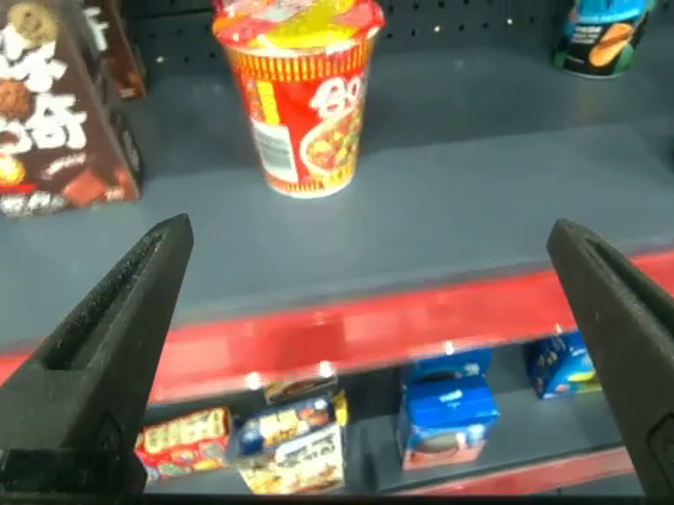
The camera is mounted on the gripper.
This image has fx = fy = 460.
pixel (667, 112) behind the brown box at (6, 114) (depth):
5.0 inches.
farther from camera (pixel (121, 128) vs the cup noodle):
Pixel (121, 128).
